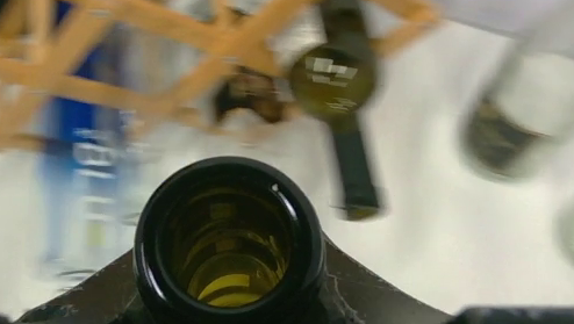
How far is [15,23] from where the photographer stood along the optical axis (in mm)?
465

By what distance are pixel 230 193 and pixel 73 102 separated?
1.248 feet

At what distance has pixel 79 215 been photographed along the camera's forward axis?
1.292ft

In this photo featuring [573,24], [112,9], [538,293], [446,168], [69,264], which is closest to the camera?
[112,9]

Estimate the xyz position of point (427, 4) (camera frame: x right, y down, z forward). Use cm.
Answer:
(10.3, -11.7, 38.2)

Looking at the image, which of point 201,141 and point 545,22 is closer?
point 545,22

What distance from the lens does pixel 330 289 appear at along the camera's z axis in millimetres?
88

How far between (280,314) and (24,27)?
492 mm

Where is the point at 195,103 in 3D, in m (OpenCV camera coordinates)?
(-0.085, -0.053, 0.458)

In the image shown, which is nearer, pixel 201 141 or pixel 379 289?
pixel 379 289

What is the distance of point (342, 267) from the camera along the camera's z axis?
0.098 metres

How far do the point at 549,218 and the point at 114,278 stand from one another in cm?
48.5

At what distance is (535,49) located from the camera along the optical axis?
0.368m

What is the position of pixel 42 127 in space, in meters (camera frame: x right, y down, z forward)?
(-0.230, -0.033, 0.453)

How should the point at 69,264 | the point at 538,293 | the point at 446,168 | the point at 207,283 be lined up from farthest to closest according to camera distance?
the point at 446,168, the point at 538,293, the point at 69,264, the point at 207,283

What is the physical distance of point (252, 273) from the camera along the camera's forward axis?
0.134 metres

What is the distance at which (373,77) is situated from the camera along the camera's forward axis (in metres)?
0.364

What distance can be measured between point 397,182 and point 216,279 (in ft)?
1.287

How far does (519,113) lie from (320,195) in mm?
190

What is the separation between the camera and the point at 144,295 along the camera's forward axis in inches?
3.37

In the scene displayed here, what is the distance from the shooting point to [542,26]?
364 millimetres

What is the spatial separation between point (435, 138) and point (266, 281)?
0.423 metres

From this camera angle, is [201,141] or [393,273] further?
[201,141]
